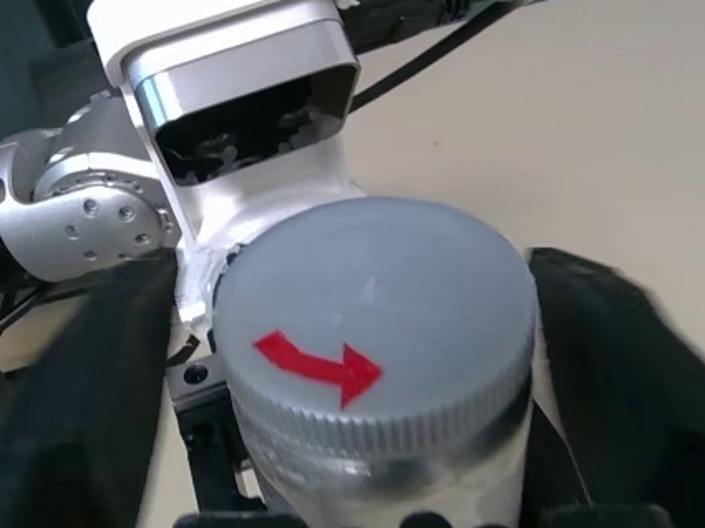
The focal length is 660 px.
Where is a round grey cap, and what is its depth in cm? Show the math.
Position in the image: (375, 317)
Edges: (214, 327), (534, 327)
Span in pixels = 534 - 214 = 320 px
True span: about 5.1 cm
Depth = focal length * true span / span in pixels = 660 * 5.1 / 320 = 10.5 cm
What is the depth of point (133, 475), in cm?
9.2
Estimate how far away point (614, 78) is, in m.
0.56
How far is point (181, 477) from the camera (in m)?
0.34
